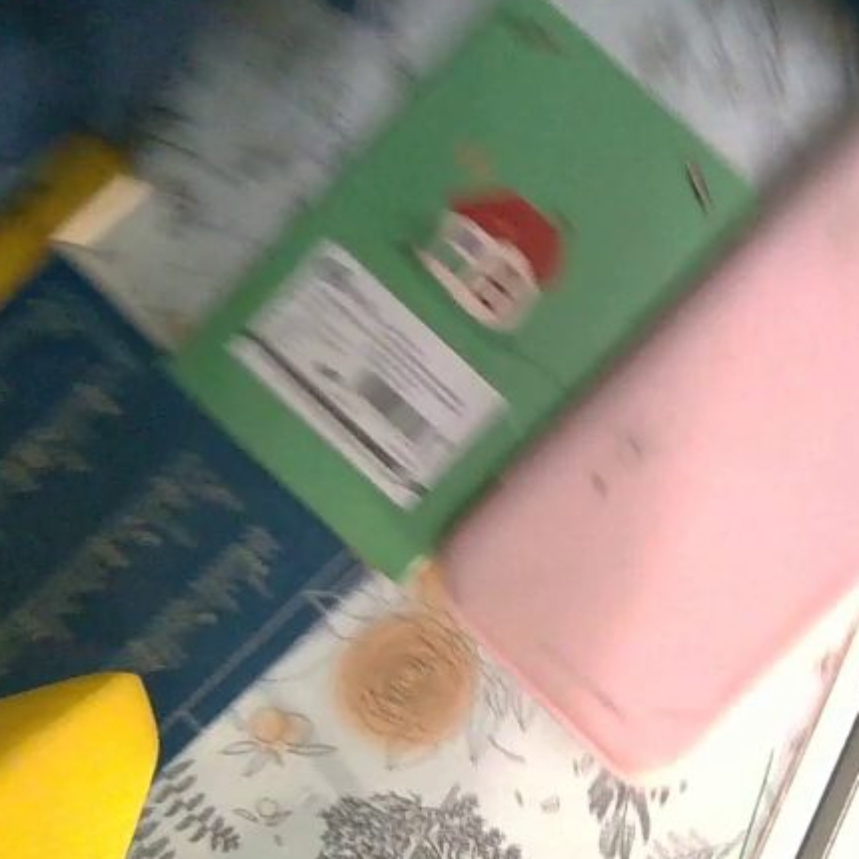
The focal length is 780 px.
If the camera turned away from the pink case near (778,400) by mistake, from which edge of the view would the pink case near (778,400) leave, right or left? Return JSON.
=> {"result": "right"}
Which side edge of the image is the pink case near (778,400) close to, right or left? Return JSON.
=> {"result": "right"}
